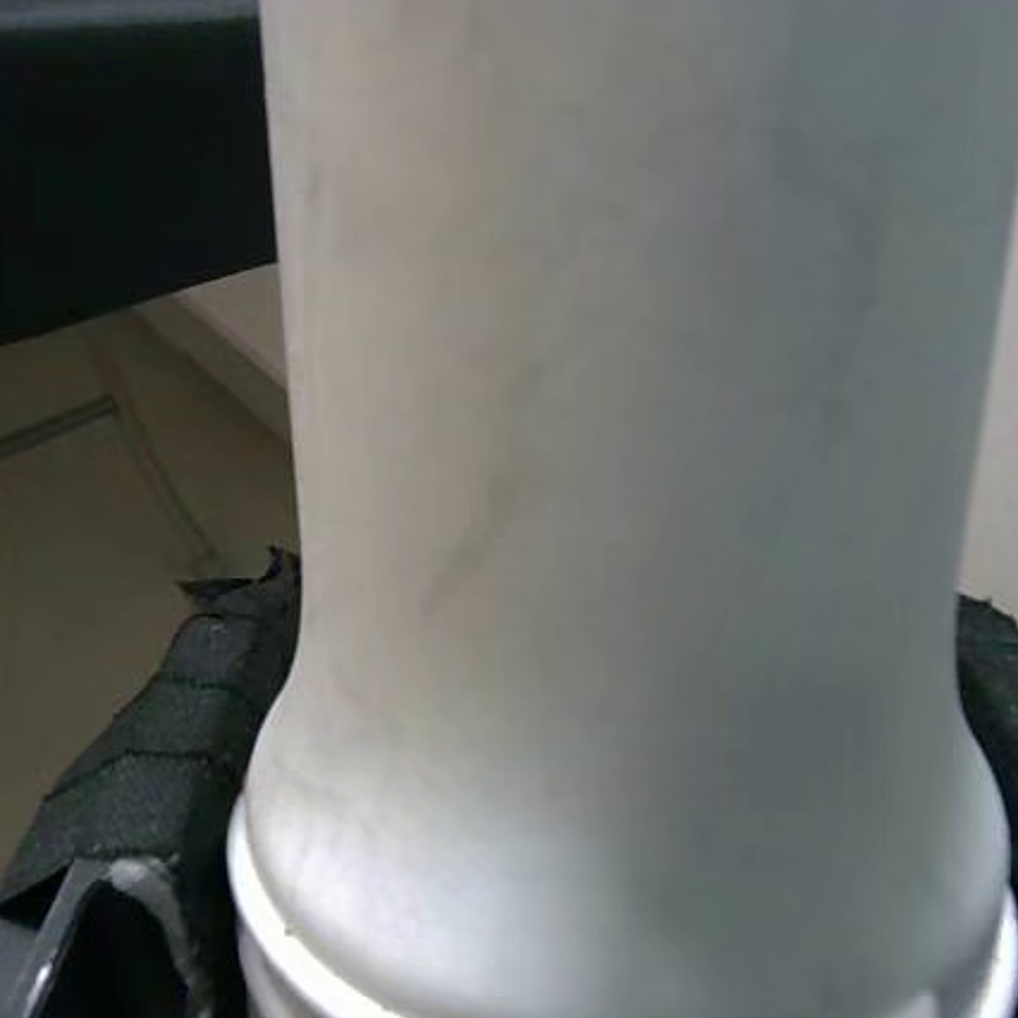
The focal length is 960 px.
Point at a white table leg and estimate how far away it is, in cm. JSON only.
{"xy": [639, 476], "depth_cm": 5.6}
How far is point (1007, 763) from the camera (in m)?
0.07
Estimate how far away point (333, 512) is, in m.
0.06
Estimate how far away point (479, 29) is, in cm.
5.2
